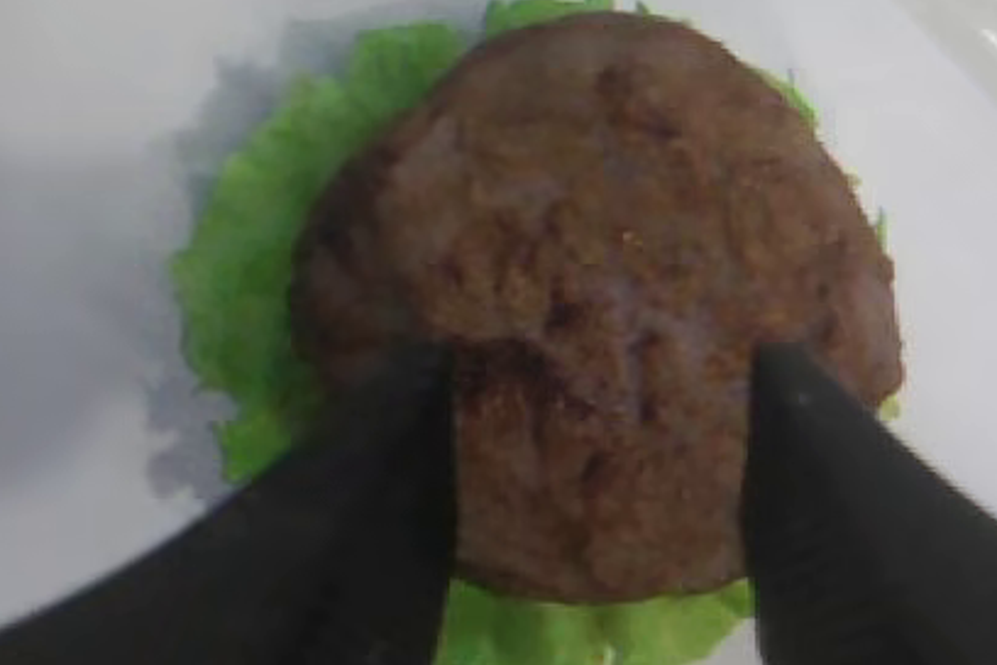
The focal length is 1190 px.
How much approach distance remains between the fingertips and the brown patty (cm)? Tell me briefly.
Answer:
The gripper's remaining advance to be level with the brown patty is 5.9 centimeters.
